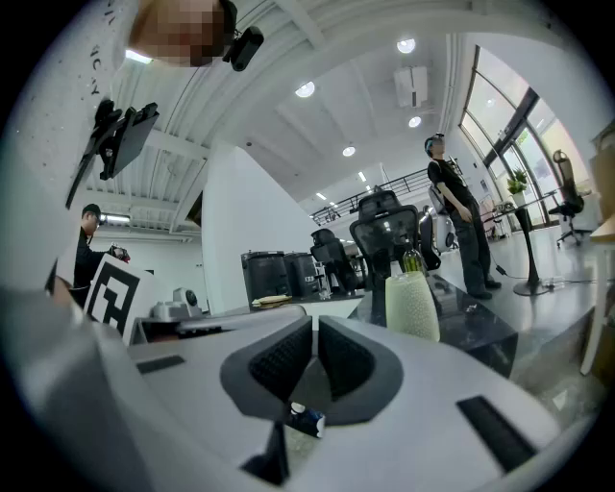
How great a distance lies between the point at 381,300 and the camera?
17.49 inches

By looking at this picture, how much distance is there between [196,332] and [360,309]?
0.404 m

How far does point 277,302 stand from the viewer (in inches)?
31.68

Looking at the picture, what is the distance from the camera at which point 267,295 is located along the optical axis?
5.085 feet

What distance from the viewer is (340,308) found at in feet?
1.660

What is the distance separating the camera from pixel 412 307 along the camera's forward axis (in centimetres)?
15.7

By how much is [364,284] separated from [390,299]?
136.8cm

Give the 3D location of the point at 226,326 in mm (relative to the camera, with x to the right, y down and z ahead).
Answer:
(-70, 67, 100)

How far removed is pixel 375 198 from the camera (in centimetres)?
95.8

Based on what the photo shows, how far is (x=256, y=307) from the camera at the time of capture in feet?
2.664

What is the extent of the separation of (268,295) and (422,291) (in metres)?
1.621

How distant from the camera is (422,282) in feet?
0.543

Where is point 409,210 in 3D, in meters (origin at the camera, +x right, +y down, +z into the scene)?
(0.689, -0.238, 0.894)

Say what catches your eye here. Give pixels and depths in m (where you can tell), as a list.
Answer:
- cup (412, 306): 0.157 m
- person (452, 208)
